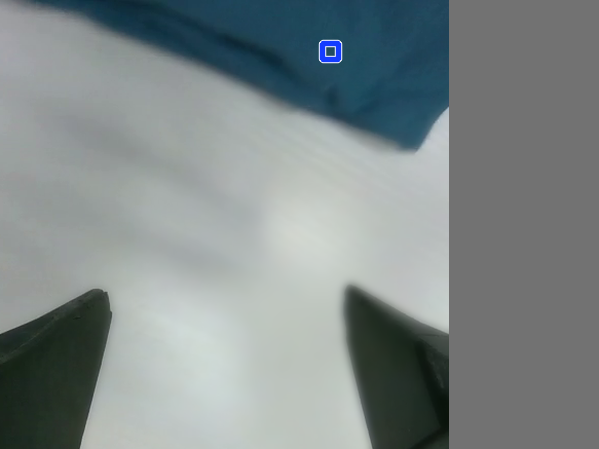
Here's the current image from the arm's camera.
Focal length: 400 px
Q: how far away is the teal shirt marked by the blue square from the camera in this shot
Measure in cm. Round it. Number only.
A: 19
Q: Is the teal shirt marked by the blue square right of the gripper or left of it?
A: right
